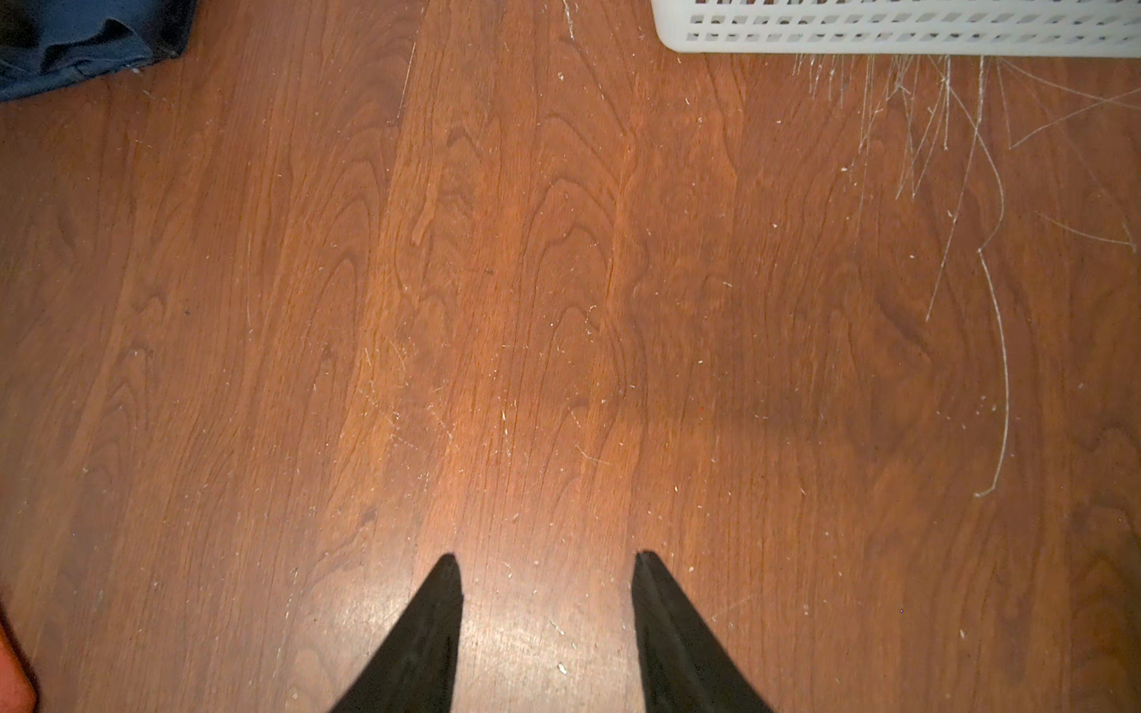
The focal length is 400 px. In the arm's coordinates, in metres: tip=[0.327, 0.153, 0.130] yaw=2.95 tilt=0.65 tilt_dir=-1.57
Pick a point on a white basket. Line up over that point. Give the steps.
White basket: pixel (926, 40)
Going straight down, the gripper lands at: (577, 491)
Gap right in the image ≈ 0.185 m
Gap up in the image ≈ 0.216 m
Image right, in the arm's axes = (cos(yaw), sin(yaw)) = (cos(2.95), sin(2.95)) = (-0.982, 0.190)
Image up, in the arm's axes = (-sin(yaw), cos(yaw)) = (-0.190, -0.982)
Move = gap right · image right + gap up · image up = 0.185 · (-0.982, 0.190) + 0.216 · (-0.190, -0.982) = (-0.223, -0.177) m
Target = tip + move = (0.327, 0.153) + (-0.223, -0.177) = (0.104, -0.024) m
Length of the move = √((-0.223)² + (-0.177)²) = 0.285 m
Lined up before moving (within 0.02 m)? 0.285 ≥ 0.02, so no
